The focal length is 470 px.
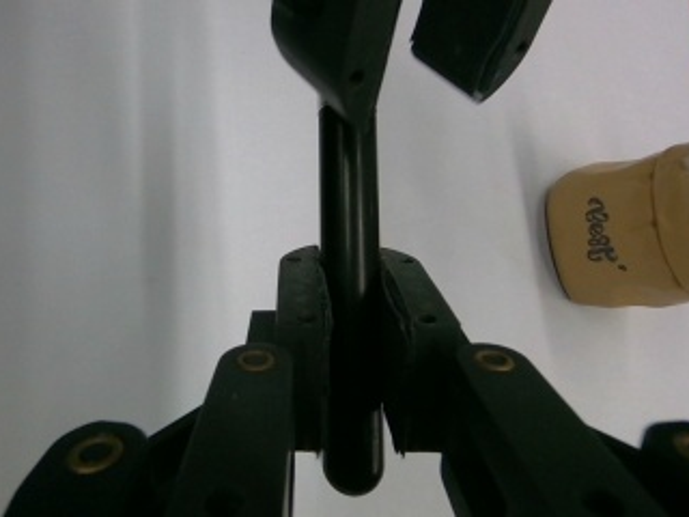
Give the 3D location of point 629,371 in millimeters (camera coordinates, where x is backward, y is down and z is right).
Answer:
(-288, 66, 166)

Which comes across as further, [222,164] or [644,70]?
[644,70]

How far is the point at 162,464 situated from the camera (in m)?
0.061

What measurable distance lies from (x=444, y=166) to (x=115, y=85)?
162mm

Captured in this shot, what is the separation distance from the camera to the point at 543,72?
30.5 cm

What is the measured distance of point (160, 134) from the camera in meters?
0.184

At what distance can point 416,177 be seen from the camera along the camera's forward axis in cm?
24.1

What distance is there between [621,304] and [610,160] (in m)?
0.111

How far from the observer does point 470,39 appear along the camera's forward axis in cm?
9.3

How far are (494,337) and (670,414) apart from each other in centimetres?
14.1

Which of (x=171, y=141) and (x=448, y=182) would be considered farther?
(x=448, y=182)

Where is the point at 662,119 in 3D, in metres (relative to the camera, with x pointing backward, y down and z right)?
(-0.356, -0.100, 0.228)

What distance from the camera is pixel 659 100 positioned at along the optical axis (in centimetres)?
35.9

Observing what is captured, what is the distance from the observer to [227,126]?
198 mm

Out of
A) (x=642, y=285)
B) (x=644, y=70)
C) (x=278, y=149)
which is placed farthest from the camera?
(x=644, y=70)

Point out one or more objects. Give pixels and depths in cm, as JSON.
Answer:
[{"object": "black handle", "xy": [349, 324], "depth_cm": 8.9}]

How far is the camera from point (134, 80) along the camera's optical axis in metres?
0.183

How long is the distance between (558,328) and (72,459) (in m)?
0.262
